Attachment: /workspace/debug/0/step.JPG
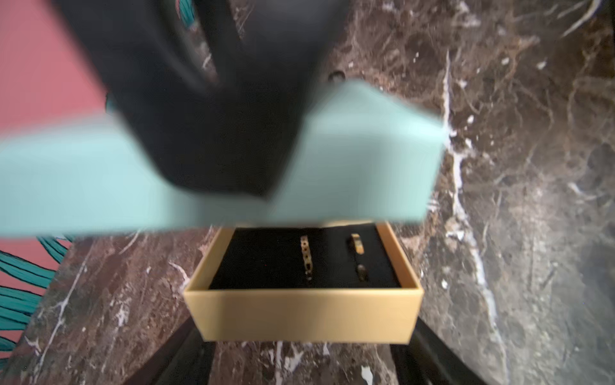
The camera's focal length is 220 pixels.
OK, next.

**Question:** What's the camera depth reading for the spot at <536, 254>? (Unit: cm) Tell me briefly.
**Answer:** The spot at <536, 254> sits about 15.5 cm away.

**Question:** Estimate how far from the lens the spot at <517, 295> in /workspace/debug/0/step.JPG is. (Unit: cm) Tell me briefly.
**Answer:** I'd estimate 15.2 cm.

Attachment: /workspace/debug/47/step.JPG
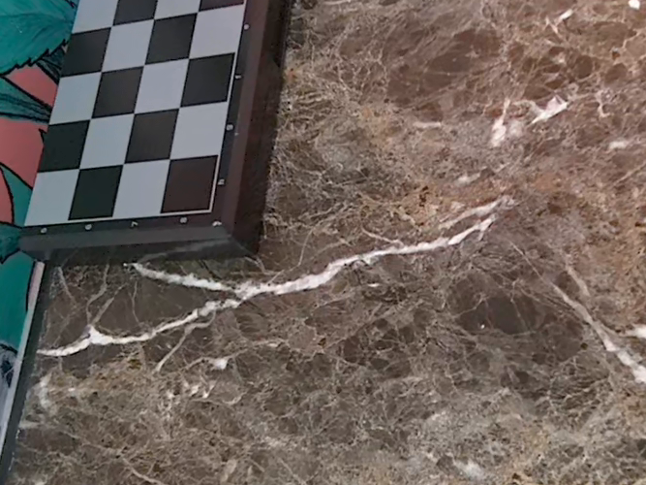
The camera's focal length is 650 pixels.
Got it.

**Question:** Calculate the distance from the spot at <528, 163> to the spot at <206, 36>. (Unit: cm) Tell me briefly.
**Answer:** Around 21.0 cm, point to point.

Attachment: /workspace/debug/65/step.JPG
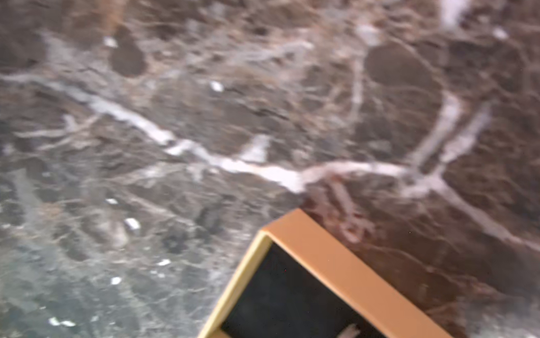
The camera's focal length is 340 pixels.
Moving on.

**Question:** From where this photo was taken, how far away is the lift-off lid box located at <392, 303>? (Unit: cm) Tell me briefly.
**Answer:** I'd estimate 9.8 cm.

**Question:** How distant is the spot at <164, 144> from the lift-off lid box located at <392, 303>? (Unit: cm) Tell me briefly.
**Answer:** The distance is about 10.1 cm.

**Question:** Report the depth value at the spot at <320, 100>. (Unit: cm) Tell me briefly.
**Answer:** Roughly 11.4 cm.

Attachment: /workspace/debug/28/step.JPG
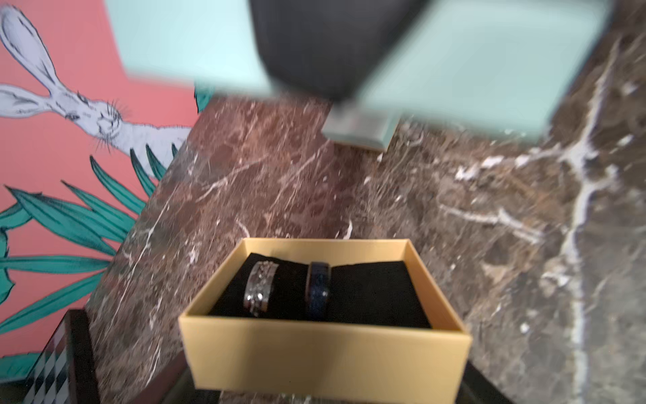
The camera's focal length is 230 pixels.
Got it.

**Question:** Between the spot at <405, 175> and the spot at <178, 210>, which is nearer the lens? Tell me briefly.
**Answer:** The spot at <405, 175> is in front.

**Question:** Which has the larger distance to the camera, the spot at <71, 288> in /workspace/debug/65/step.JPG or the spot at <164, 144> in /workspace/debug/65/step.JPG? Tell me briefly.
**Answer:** The spot at <71, 288> in /workspace/debug/65/step.JPG is deeper.

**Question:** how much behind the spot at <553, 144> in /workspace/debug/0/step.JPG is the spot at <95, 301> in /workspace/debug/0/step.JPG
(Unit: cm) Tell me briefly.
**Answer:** 16.2 cm more distance.

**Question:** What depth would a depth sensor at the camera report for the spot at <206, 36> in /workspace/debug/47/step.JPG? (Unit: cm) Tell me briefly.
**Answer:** I'd estimate 43.0 cm.

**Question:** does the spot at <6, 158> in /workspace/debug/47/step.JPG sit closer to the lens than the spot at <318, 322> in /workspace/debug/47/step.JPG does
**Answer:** No.

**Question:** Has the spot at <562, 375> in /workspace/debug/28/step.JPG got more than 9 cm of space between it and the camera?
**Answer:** Yes.

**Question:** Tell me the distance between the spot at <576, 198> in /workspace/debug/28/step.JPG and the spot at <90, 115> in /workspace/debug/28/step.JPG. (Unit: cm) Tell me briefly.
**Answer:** Somewhere around 68.2 cm.

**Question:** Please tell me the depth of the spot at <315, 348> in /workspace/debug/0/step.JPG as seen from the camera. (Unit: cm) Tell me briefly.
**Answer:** The camera is 19.1 cm from the spot at <315, 348> in /workspace/debug/0/step.JPG.

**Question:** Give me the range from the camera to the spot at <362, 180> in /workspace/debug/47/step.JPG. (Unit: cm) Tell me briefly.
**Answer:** Maybe 37.8 cm.

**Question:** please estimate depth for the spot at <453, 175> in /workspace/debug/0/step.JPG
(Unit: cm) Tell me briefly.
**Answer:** Looks like 19.5 cm.

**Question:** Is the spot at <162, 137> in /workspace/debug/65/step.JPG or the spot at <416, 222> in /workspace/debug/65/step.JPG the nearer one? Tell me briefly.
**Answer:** The spot at <416, 222> in /workspace/debug/65/step.JPG is the nearer one.

